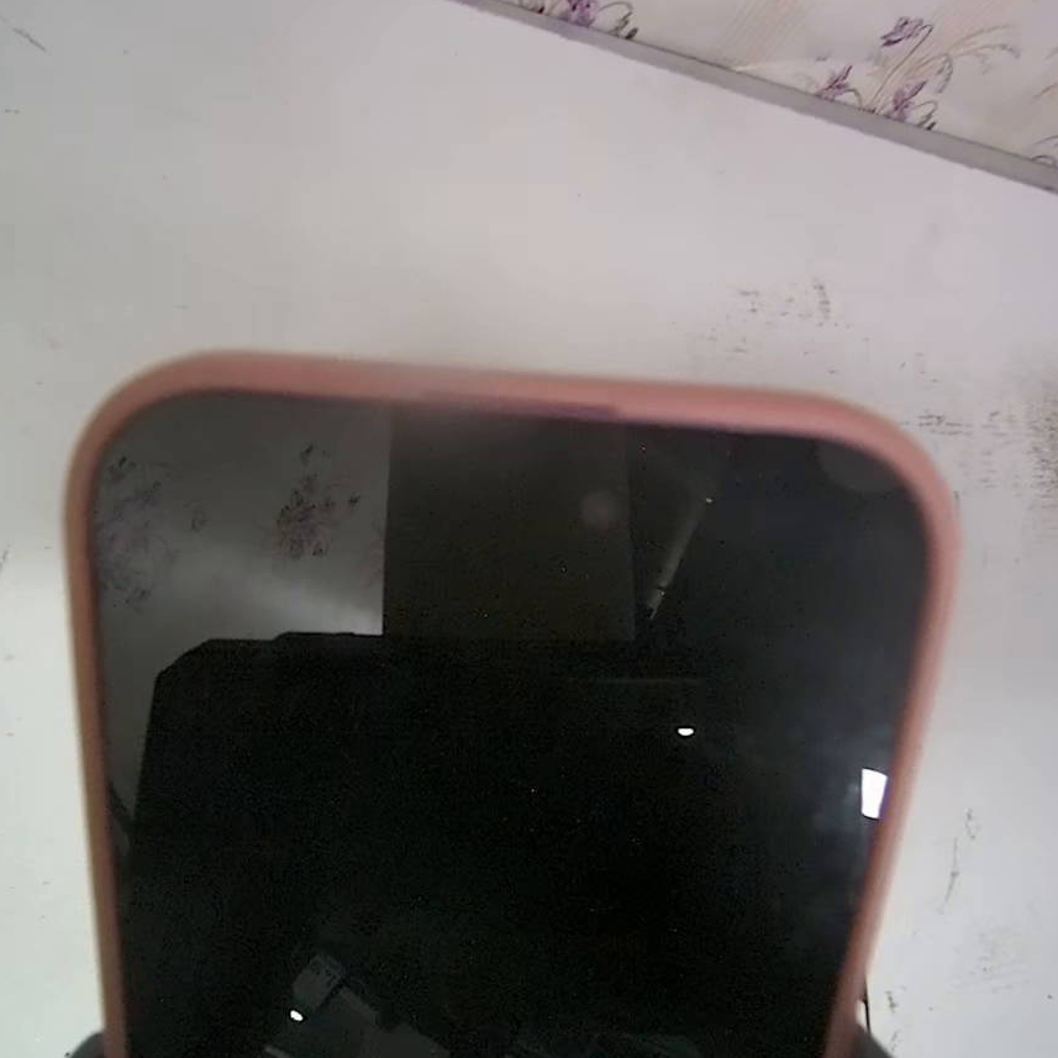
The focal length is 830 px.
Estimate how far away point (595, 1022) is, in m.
0.082
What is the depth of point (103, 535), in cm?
6.8
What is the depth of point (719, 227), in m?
0.410
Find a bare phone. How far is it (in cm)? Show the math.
Position in the image: (509, 642)
Edges: (93, 851), (889, 851)
Size in pixels = 889 − 93 = 796 px
Physical size ≈ 7.2 cm
Distance from the camera = focal length × physical size ÷ size in pixels = 830 × 7.2 ÷ 796 = 7.5 cm
